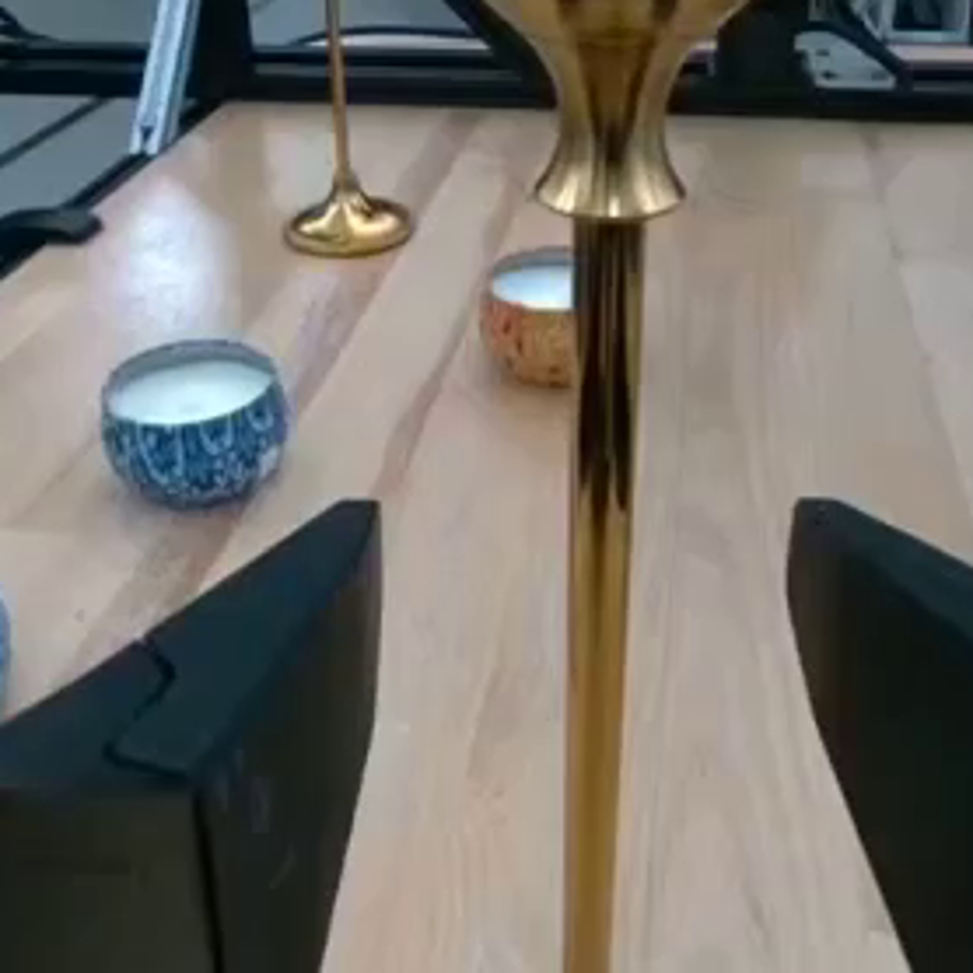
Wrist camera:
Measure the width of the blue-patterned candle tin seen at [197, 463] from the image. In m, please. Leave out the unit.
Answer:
0.060
